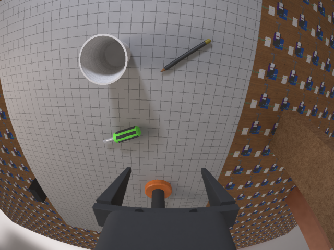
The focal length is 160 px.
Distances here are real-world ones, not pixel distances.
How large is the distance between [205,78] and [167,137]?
0.176 m

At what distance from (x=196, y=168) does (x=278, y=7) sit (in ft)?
4.457

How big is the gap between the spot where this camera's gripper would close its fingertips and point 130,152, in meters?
0.297

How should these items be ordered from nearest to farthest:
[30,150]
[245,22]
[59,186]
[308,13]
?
[245,22]
[30,150]
[59,186]
[308,13]

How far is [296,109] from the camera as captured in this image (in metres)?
1.274

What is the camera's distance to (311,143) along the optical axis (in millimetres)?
910

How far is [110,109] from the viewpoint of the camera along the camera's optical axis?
1.236 feet

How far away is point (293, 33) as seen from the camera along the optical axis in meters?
0.923

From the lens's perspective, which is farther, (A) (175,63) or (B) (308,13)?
(B) (308,13)

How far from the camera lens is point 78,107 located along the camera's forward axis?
0.369m

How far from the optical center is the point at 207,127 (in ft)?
1.347

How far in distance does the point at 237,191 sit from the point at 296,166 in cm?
94.5

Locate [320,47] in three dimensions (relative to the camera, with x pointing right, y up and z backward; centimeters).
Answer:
(148.9, 75.1, -94.9)

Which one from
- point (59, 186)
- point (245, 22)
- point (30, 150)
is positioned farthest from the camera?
point (59, 186)

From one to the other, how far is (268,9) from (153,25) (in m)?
1.187

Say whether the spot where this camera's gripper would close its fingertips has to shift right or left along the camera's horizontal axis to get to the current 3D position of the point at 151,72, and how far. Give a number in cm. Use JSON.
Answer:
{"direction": "left", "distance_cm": 3.2}

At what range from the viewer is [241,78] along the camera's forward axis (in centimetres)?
34.9

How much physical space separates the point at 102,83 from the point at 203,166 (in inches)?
14.72

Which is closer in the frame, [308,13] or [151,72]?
[151,72]

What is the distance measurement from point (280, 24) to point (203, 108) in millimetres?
1228

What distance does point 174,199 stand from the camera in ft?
1.836

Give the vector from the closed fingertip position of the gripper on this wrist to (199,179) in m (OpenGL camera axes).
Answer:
(0.108, -0.132, -0.344)

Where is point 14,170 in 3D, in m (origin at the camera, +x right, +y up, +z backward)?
(-2.279, -0.679, -1.602)

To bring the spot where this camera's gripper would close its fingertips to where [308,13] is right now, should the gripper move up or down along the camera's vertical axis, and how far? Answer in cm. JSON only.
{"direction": "up", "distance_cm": 103.6}

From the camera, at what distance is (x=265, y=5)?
0.835 m

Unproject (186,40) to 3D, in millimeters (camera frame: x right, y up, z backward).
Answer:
(41, 175, -306)
